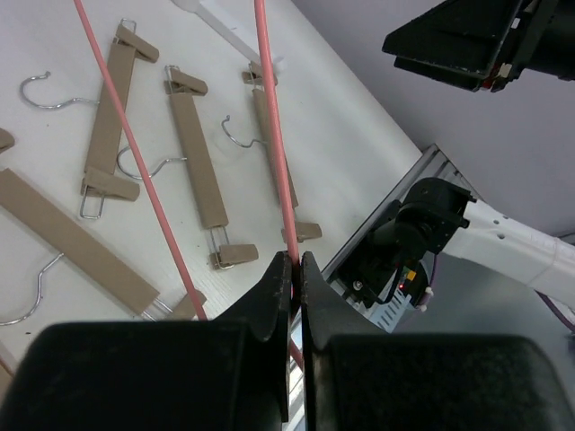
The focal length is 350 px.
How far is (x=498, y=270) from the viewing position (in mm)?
415

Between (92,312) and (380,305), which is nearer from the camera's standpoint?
(92,312)

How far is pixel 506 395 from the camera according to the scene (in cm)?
2.9

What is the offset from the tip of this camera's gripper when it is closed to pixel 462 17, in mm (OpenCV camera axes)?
(117, -157, 91)

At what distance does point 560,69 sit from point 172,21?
1.610 feet

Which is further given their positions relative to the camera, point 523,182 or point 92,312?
point 523,182

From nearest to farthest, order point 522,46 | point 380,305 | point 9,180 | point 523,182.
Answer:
point 522,46 → point 9,180 → point 380,305 → point 523,182

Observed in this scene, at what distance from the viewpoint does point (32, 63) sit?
0.394 meters

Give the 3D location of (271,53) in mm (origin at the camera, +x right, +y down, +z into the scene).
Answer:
(-33, -263, 565)

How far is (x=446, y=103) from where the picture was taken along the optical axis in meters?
0.672

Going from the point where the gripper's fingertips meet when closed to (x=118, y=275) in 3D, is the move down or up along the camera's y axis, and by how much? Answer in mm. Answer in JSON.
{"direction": "down", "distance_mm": 39}

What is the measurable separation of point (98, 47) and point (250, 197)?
27.0 cm

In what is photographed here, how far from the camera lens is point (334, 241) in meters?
0.502

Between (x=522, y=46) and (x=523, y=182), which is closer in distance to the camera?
(x=522, y=46)

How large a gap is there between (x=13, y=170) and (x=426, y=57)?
0.393m

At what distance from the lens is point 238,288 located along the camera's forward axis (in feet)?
1.341

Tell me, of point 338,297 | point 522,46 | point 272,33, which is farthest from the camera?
point 272,33

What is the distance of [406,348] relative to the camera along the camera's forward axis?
0.032 m

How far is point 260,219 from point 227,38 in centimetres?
30.7

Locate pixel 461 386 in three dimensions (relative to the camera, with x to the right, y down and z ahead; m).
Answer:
(0.014, 0.015, 0.030)

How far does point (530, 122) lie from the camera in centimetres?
60.8

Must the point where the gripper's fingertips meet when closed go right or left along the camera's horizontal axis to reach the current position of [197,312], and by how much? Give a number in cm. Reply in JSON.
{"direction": "left", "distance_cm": 10.0}

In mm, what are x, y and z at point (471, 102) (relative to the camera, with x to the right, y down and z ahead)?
(332, -210, 645)

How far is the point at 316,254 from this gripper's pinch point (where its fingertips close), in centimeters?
33.2

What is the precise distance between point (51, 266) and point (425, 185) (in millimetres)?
419

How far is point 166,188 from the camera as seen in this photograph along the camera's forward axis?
0.413 meters

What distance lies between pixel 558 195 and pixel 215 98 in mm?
641
